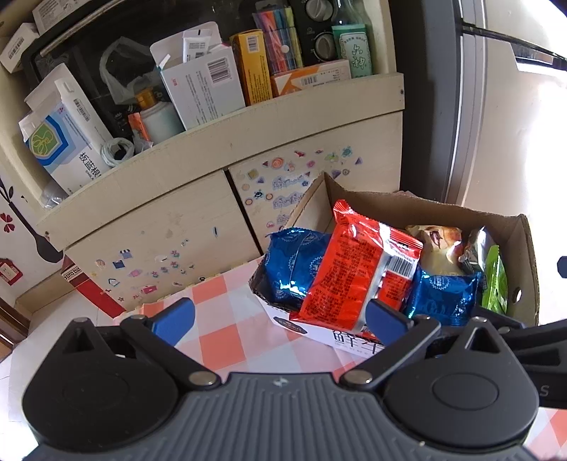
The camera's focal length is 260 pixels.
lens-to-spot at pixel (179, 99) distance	23 cm
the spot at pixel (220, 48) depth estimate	21 cm
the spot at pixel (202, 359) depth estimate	29 cm
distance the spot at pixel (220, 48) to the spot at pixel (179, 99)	7 cm
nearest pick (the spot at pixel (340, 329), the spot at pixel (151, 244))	the spot at pixel (340, 329)
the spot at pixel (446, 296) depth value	18 cm
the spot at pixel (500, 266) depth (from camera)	19 cm
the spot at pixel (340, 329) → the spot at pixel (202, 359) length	19 cm
